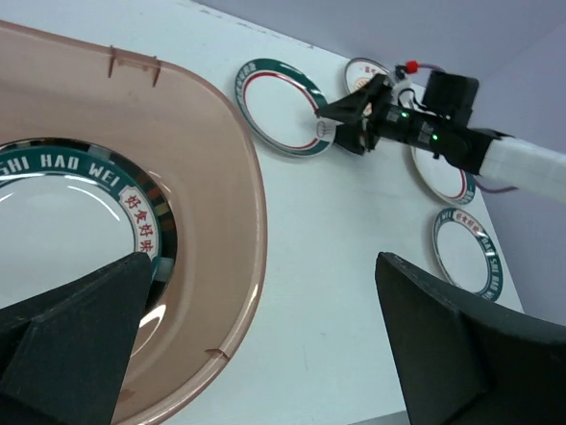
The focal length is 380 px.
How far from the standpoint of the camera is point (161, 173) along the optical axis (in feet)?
1.579

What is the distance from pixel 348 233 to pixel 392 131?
0.581 feet

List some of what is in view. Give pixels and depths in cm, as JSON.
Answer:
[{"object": "teal-rimmed plate", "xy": [463, 251], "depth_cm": 75.4}, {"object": "round orange sunburst plate", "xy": [360, 73], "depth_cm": 82.1}]

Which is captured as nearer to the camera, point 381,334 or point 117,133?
point 117,133

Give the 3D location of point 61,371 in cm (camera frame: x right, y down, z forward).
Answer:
(-5.3, 3.8, 8.7)

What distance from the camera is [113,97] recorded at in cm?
37.8

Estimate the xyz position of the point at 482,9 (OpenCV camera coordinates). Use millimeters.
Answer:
(409, -415, 772)

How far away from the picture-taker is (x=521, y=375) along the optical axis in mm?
62

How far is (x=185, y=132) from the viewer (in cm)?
41.7

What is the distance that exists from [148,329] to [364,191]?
43.3cm

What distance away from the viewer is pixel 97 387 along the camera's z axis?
0.105 meters

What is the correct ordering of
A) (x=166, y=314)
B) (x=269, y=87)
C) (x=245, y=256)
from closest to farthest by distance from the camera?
1. (x=245, y=256)
2. (x=166, y=314)
3. (x=269, y=87)

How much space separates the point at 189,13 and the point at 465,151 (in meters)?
0.495

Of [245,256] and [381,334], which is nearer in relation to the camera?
[245,256]

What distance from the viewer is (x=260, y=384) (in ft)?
1.475

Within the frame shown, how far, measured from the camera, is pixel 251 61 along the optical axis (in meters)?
0.642

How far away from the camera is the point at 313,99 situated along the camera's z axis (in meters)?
0.698

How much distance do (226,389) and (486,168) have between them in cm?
43.7
